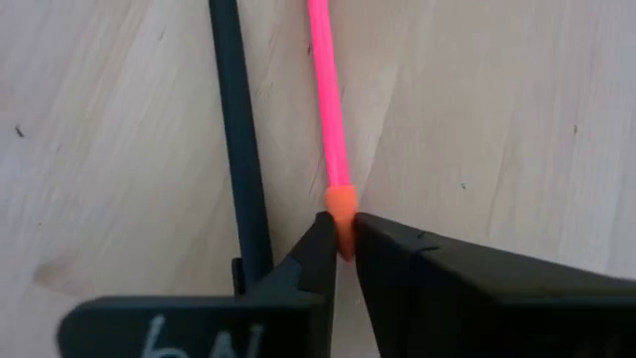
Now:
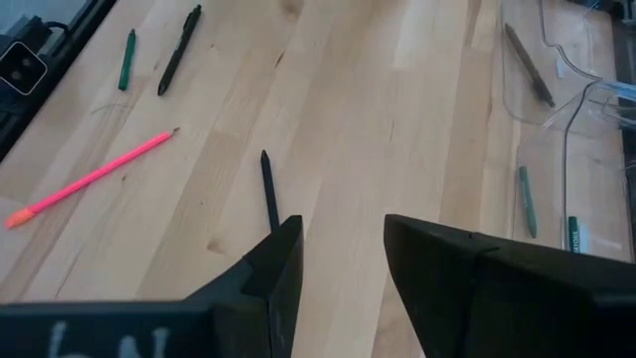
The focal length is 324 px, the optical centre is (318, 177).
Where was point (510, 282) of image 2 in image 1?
on the gripper
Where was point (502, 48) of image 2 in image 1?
out of view
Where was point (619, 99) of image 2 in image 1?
out of view
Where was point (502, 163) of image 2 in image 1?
out of view
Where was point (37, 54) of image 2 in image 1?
out of view
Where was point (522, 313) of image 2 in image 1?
on the gripper
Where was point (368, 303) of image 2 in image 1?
out of view
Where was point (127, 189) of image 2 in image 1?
out of view
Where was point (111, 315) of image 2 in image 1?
on the gripper
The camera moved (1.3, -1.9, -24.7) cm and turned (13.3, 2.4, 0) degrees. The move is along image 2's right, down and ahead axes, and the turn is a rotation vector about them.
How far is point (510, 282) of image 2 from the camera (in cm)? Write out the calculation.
Match in image 1: it moves with the camera, so can't triangulate
Depth by eye ≈ 5.3 cm
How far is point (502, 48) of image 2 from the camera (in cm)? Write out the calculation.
Match in image 1: out of view, so can't triangulate
Depth by eye ≈ 47.9 cm
